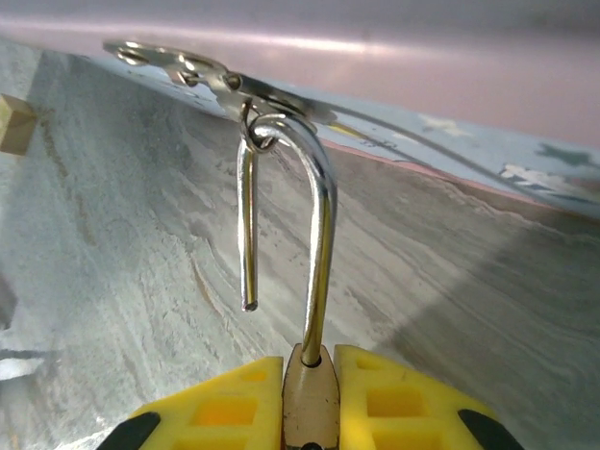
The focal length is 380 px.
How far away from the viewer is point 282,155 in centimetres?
12.2

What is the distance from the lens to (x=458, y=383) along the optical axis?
8.5 centimetres

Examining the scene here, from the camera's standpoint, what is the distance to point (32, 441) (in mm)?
205

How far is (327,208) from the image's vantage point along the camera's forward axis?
2.55 inches

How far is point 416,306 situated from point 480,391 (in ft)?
0.075

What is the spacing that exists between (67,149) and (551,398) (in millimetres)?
245

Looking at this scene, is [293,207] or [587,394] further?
[293,207]

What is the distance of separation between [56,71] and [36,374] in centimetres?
18.3

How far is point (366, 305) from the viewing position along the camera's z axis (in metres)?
0.100

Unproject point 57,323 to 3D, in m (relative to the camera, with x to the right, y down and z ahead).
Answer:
(-0.132, 0.053, 0.203)

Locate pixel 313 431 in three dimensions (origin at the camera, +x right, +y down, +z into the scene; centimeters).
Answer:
(0.3, 3.8, 6.8)

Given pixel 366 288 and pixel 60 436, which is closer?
pixel 366 288

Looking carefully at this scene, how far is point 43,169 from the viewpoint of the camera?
0.233 m

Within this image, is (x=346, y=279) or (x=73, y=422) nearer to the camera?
(x=346, y=279)

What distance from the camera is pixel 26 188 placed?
24.6 centimetres

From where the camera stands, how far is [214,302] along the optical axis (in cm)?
13.4

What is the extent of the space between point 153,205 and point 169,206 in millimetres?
12

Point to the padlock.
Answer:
[311, 390]
